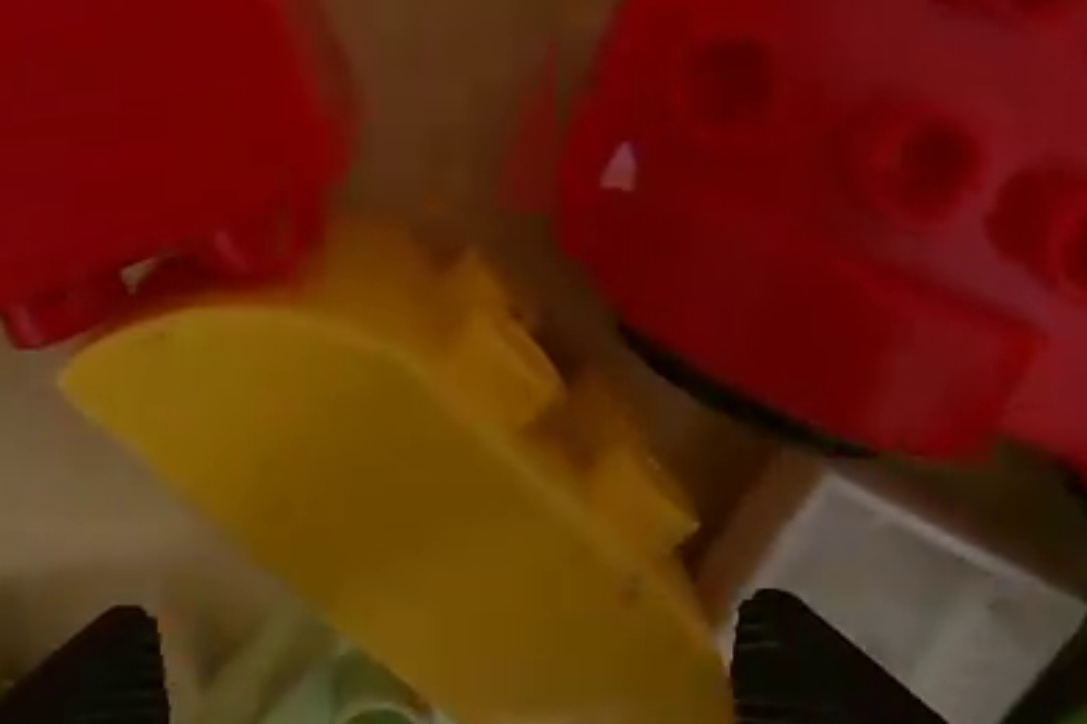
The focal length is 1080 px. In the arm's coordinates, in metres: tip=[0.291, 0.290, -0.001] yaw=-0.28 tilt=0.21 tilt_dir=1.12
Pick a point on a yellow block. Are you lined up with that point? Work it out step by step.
Yellow block: pixel (424, 534)
Going straight down, the gripper lands at: (452, 658)
Error right in the picture ≈ -0.002 m
Error up in the picture ≈ 0.018 m
Picture right, in the arm's axes = (cos(yaw), sin(yaw)) = (cos(-0.28), sin(-0.28)) = (0.961, -0.276)
Picture up, in the arm's axes = (-sin(yaw), cos(yaw)) = (0.276, 0.961)
Move = error right * picture right + error up * picture up = -0.002 * (0.961, -0.276) + 0.018 * (0.276, 0.961) = (0.003, 0.018) m
Goal = tip + move = (0.291, 0.290) + (0.003, 0.018) = (0.294, 0.308) m
Distance to move = sqrt(0.003^2 + 0.018^2) = 0.018 m
Lined up (within 0.02 m)? 0.018 < 0.02, so yes
